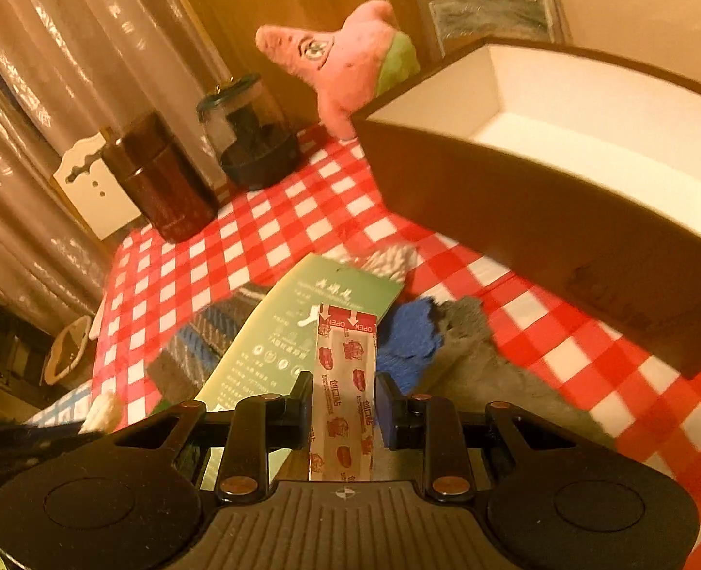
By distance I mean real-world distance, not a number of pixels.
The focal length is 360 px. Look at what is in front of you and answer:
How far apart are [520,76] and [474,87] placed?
6.5cm

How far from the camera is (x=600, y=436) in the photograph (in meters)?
0.173

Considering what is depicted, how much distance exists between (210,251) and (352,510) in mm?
469

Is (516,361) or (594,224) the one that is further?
(516,361)

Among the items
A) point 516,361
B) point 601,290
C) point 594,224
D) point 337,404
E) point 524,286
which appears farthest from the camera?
point 524,286

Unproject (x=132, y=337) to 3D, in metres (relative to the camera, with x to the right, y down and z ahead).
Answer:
(-0.288, 0.068, 0.415)

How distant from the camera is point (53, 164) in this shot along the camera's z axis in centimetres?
103.3

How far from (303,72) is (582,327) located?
492 mm

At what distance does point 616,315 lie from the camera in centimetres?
20.6

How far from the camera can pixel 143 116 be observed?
41.8 cm

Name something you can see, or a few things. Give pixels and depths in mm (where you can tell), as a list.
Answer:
- red-and-white bandage strip (344, 391): 129 mm
- pink star plush (346, 61): 436 mm
- green packet (292, 338): 262 mm
- brown canister (162, 178): 446 mm
- glass jar (254, 134)

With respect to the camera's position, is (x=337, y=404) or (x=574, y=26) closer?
(x=337, y=404)

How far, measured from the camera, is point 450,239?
0.327 metres

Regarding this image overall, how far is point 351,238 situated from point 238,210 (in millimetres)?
221

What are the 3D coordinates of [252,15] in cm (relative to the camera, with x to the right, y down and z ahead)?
(-15.0, -42.3, 43.7)

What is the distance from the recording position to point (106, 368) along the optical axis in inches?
15.49

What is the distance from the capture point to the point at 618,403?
0.610 feet

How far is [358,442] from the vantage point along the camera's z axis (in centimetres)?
12.5
